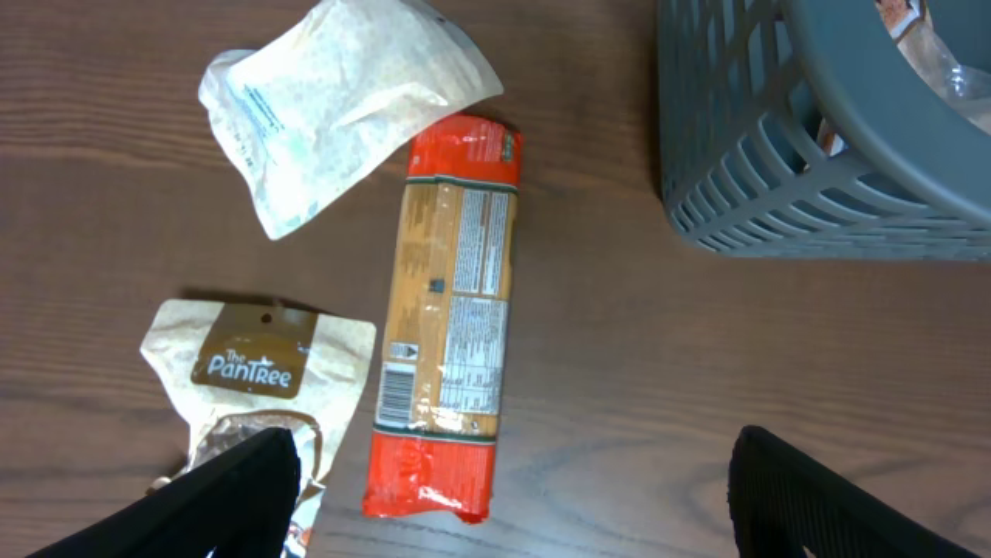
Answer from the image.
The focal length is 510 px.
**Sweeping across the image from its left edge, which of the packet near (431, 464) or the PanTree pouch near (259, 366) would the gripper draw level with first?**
the PanTree pouch

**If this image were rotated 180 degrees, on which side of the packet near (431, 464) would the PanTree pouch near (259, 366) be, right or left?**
right

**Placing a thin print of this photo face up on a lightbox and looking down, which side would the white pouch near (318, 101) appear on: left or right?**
left

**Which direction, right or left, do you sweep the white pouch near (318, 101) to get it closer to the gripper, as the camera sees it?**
right

